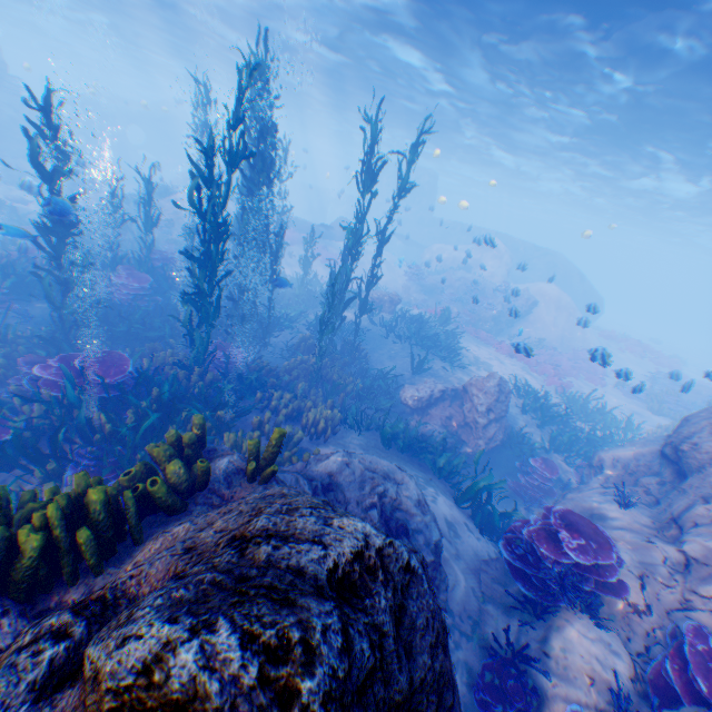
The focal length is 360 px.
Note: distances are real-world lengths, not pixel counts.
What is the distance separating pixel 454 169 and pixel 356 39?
110 ft

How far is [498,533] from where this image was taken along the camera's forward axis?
8398 millimetres

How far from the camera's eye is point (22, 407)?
22.8ft

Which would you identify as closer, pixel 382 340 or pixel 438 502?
pixel 438 502

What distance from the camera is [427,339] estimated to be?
52.7 feet

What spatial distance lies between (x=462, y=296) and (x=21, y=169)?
3007cm

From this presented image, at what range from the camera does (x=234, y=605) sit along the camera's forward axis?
0.95m

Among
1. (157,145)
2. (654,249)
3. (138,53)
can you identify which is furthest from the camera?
(654,249)

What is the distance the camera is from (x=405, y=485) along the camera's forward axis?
6.36 meters

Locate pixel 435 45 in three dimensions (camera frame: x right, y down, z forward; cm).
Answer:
(349, -1365, 1562)

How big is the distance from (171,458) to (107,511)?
3.41ft

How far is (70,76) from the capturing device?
7525 centimetres

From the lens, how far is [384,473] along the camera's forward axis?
21.2 ft

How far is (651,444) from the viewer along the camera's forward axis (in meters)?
9.78

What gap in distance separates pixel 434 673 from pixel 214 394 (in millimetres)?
8202

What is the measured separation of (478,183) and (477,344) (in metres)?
42.9

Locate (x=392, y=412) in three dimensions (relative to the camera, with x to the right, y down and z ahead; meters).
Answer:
(1.24, 1.92, 12.16)

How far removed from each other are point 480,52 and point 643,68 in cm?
614

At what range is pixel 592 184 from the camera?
3222 cm

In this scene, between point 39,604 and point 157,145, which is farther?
point 157,145

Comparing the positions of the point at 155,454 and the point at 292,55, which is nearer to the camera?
the point at 155,454

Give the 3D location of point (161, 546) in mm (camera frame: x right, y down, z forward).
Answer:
(-1168, 1148, 2143)

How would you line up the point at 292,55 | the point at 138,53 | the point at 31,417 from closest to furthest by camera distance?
the point at 31,417 → the point at 292,55 → the point at 138,53
